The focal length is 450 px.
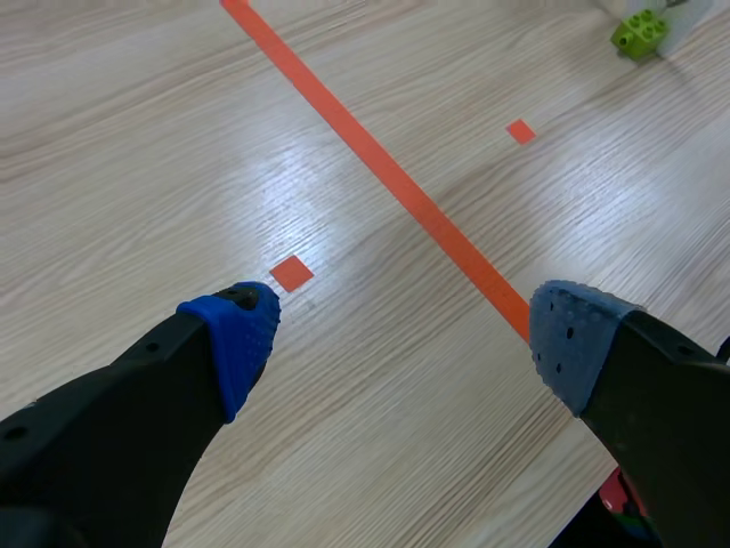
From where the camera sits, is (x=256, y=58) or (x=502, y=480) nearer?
(x=502, y=480)

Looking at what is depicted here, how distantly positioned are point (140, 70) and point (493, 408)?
33.7 cm

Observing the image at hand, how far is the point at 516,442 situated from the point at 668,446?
7.34 inches

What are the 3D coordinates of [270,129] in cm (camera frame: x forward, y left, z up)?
(31.8, 7.0, 10.9)

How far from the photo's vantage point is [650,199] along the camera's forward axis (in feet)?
1.102

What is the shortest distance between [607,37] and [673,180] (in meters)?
0.155

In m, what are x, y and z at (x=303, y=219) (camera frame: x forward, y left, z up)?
(0.293, 0.042, 0.041)

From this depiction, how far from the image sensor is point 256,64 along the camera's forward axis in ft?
1.115

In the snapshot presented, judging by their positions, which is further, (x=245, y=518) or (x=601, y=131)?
(x=601, y=131)

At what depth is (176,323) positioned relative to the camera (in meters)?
0.092

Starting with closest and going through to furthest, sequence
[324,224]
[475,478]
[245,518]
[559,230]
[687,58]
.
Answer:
1. [245,518]
2. [475,478]
3. [324,224]
4. [559,230]
5. [687,58]

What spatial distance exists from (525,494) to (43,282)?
29.9 centimetres

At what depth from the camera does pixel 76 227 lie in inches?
10.74

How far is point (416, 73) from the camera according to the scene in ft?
1.168

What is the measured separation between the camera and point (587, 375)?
0.103 metres

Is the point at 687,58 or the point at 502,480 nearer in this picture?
the point at 502,480

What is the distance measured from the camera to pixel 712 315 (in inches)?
11.96

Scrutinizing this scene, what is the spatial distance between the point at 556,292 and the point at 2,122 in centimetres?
35.9

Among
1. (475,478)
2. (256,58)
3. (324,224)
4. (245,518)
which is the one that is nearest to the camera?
(245,518)

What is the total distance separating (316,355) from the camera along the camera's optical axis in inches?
10.24

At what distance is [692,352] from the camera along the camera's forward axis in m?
0.081

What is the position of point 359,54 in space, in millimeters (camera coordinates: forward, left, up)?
(357, 7, 183)

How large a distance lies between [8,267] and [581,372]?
303 mm
